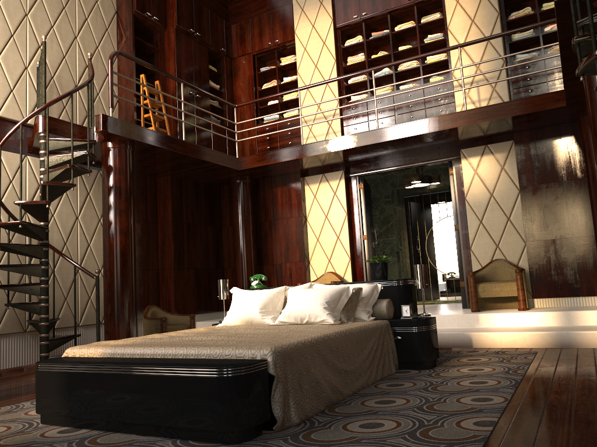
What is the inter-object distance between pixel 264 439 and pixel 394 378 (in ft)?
4.76

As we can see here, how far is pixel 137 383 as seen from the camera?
2398 mm

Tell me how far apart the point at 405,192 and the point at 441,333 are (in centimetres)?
384

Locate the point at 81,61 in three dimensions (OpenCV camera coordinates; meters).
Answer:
(-2.51, -1.88, 5.98)

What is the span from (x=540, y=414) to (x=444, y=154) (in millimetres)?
4364

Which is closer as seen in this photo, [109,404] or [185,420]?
[185,420]

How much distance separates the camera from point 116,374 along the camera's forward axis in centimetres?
247

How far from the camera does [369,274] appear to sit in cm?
670

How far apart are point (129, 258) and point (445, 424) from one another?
12.0 feet

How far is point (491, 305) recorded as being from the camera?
5.67 metres

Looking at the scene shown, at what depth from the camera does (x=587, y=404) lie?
2.48m

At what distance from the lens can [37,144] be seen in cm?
510

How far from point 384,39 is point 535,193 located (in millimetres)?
2909

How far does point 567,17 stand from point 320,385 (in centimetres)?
268

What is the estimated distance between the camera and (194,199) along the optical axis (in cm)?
709

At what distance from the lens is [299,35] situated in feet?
23.9

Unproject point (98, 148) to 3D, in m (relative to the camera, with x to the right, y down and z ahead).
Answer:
(-2.07, -0.78, 5.35)

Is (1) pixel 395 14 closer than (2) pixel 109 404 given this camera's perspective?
No

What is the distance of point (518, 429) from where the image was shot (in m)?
2.15

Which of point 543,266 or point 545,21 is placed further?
point 543,266

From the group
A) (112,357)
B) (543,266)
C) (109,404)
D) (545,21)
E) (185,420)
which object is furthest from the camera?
(543,266)

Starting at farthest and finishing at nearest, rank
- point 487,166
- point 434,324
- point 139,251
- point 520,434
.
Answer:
point 139,251
point 487,166
point 434,324
point 520,434

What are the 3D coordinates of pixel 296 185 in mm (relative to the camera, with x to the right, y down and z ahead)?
(-28, -519, 7024)
